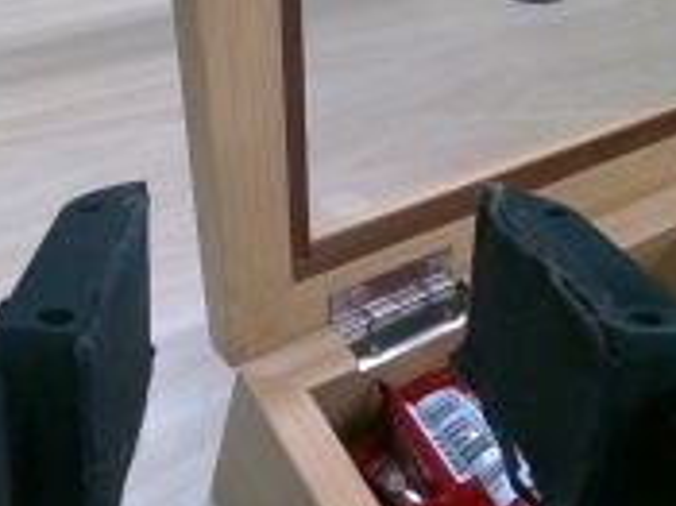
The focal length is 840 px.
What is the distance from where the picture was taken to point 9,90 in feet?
1.109

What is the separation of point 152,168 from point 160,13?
4.00 inches

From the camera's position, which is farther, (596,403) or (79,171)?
(79,171)

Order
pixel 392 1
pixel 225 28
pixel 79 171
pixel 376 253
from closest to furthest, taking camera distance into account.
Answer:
1. pixel 225 28
2. pixel 392 1
3. pixel 376 253
4. pixel 79 171

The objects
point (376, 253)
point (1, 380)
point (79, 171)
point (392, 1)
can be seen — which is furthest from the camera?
point (79, 171)

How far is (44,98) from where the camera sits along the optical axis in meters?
0.339

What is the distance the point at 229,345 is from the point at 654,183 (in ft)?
0.464

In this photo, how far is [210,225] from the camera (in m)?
0.181

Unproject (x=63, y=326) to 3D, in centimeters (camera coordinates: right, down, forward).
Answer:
(-2.5, 0.7, 7.3)

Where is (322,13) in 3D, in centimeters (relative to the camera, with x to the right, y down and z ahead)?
(-0.4, -5.0, 17.5)

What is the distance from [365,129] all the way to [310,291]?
40 millimetres

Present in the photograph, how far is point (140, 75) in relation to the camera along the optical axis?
0.359 meters

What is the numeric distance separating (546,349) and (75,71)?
31.0 cm

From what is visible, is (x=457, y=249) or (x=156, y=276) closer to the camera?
(x=457, y=249)

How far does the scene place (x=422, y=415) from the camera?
0.212 metres

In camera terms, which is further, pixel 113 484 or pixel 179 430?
pixel 179 430

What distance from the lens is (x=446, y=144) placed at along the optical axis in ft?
0.697

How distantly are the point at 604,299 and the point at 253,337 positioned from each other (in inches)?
4.84

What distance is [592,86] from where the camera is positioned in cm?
23.8

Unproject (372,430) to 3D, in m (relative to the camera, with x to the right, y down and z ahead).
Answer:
(0.008, 0.047, 0.228)

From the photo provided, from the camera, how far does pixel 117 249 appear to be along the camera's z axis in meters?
0.087

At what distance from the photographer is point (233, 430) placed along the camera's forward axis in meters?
0.215
